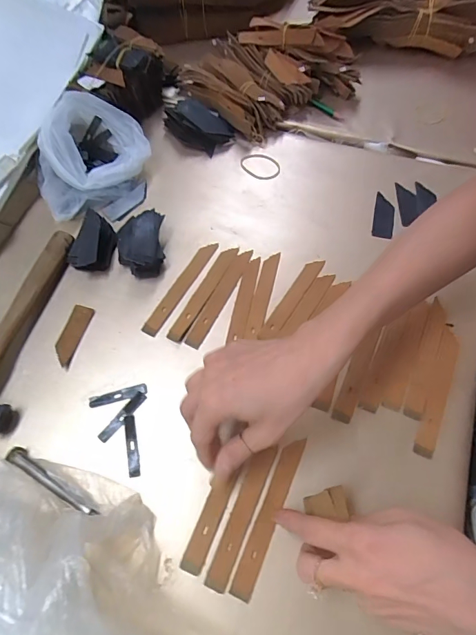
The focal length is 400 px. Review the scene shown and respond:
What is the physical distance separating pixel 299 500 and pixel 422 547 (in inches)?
3.99

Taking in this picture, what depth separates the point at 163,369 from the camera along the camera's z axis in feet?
1.27

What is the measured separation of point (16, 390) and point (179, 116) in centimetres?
37.5

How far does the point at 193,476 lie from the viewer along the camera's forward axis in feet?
1.11

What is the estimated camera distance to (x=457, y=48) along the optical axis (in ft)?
1.86

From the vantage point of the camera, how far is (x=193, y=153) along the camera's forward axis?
0.52 m

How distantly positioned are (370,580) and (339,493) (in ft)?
0.20

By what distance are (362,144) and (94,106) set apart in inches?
13.28

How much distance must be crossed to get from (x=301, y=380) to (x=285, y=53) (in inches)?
18.97

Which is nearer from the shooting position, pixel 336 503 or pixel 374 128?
pixel 336 503

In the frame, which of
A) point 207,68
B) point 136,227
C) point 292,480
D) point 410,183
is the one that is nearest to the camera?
point 292,480

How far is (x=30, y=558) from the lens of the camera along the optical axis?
27.1 centimetres

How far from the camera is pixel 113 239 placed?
17.85 inches

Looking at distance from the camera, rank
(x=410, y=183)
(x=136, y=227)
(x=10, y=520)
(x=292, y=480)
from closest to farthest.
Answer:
(x=10, y=520), (x=292, y=480), (x=136, y=227), (x=410, y=183)

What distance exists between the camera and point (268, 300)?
42.1 cm

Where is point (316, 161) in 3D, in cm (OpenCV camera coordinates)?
(9.9, -19.8, 51.1)

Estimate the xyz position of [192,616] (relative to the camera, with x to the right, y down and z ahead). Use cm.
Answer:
(-3.3, 21.8, 29.4)

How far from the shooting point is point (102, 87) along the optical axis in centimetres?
49.9

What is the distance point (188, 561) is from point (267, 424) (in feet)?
0.42

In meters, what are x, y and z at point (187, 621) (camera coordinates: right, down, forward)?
(-0.036, 0.219, 0.290)

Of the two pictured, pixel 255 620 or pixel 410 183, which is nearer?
pixel 255 620

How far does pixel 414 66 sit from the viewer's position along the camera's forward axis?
59.7 cm

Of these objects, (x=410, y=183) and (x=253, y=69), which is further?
(x=253, y=69)
